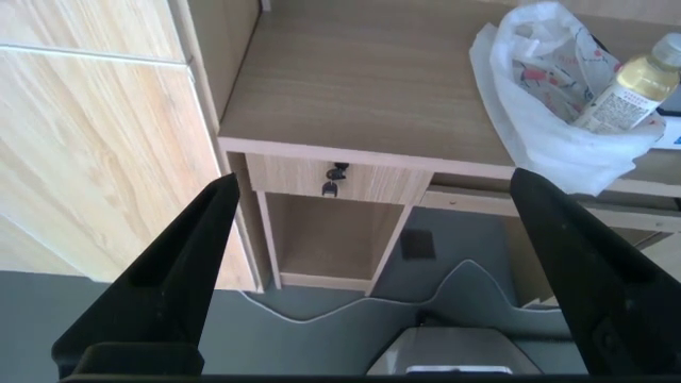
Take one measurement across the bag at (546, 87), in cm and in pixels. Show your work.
Actual span ~ 26.9 cm
Endpoints: (499, 26), (616, 177)
Span in pixels = sqrt((616 - 499)**2 + (177 - 26)**2) = 191 px
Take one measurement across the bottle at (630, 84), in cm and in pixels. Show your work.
Actual span ~ 6.1 cm
Endpoints: (618, 70), (653, 109)
Span in pixels = sqrt((653 - 618)**2 + (109 - 70)**2) = 52 px
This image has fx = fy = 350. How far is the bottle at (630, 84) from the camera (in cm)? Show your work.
Distance from the camera = focal length * actual span / span in pixels = 350 * 6.1 / 52 = 41.1 cm
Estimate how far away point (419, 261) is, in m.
1.141
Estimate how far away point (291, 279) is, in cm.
101.6
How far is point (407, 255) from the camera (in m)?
1.141
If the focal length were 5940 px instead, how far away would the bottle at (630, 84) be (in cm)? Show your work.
Distance from the camera = focal length * actual span / span in pixels = 5940 * 6.1 / 52 = 696.8 cm
